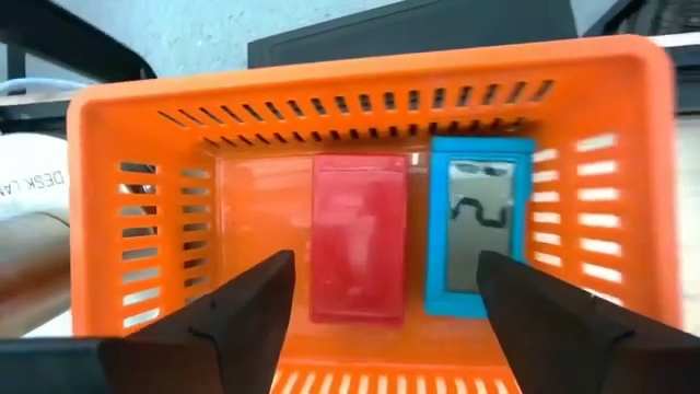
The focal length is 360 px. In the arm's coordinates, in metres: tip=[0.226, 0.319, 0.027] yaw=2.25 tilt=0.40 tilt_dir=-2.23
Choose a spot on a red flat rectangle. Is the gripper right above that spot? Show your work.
Red flat rectangle: at (360, 234)
Where the gripper would land: (385, 259)
Offset right in the image ≈ -0.009 m
Offset up in the image ≈ 0.008 m
Image right, in the arm's axes = (cos(yaw), sin(yaw)) = (cos(2.25), sin(2.25)) = (-0.628, 0.778)
Image up, in the arm's axes = (-sin(yaw), cos(yaw)) = (-0.778, -0.628)
Move = offset right × image right + offset up × image up = -0.009 × (-0.628, 0.778) + 0.008 × (-0.778, -0.628) = (-0.001, -0.012) m
Goal = tip + move = (0.226, 0.319) + (-0.001, -0.012) = (0.225, 0.307) m
Length of the move = √((-0.001)² + (-0.012)²) = 0.012 m
Lined up (within 0.02 m)? 0.012 < 0.02, so yes
